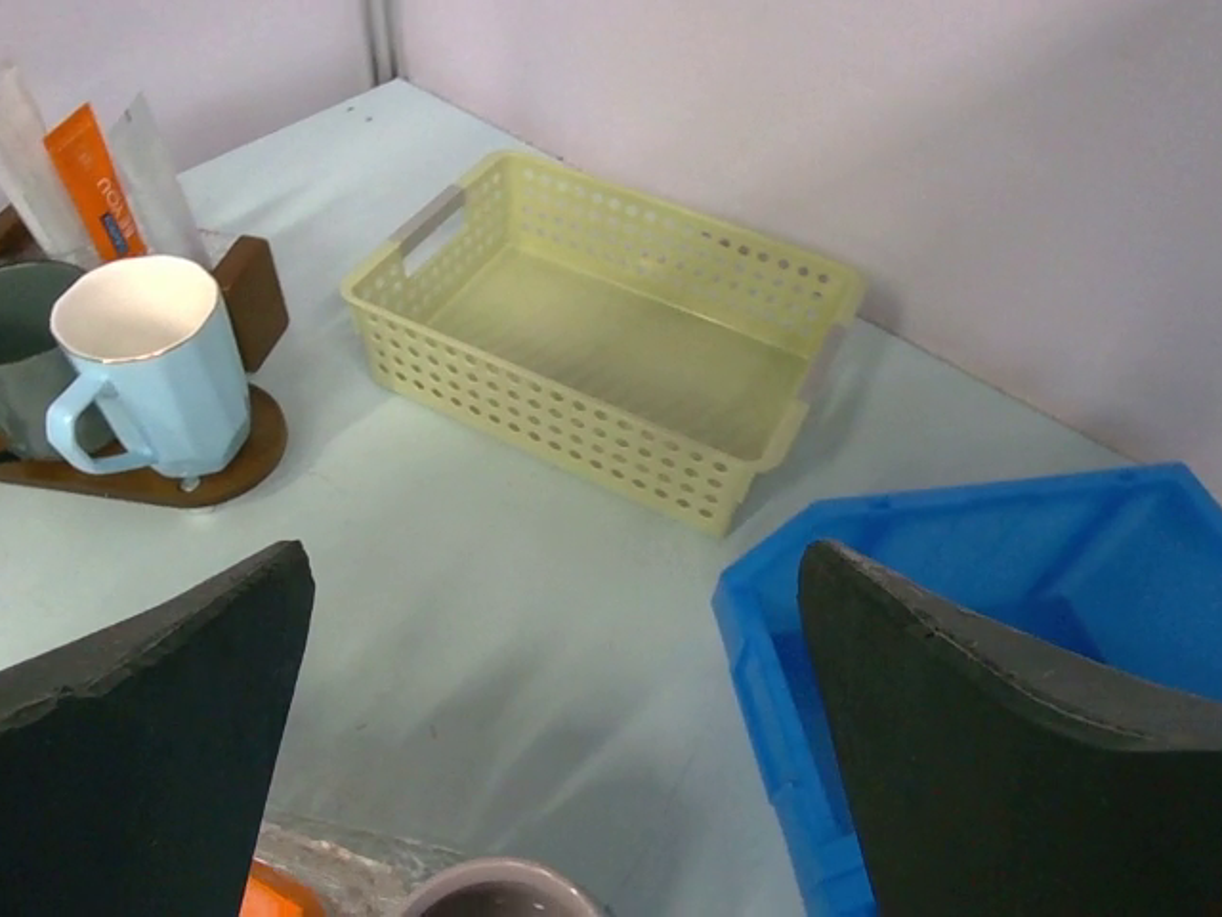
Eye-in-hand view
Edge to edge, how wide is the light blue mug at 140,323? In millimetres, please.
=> 84 millimetres
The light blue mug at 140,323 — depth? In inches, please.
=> 17.8 inches
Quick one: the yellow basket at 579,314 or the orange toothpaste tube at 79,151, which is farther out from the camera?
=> the yellow basket
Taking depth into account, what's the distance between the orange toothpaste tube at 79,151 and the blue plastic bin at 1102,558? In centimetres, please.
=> 64.6 centimetres
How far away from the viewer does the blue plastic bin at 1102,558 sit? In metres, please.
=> 0.453 metres
